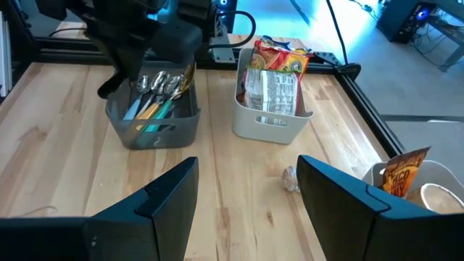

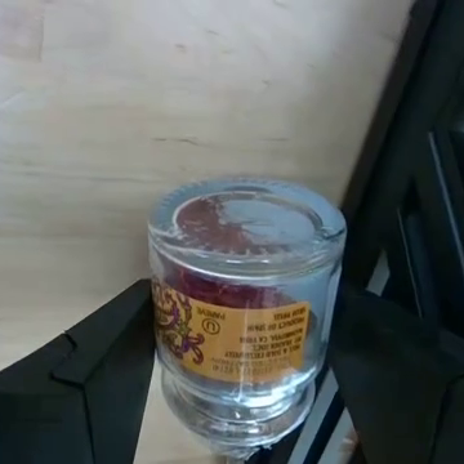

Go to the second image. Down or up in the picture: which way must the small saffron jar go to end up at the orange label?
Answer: down
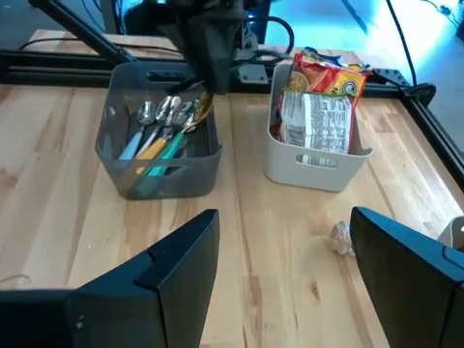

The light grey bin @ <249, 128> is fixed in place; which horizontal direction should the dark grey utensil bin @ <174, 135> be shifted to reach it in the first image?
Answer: right
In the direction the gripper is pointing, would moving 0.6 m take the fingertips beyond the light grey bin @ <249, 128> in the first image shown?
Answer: Yes
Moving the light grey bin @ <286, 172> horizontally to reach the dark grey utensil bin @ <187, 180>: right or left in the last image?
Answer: left
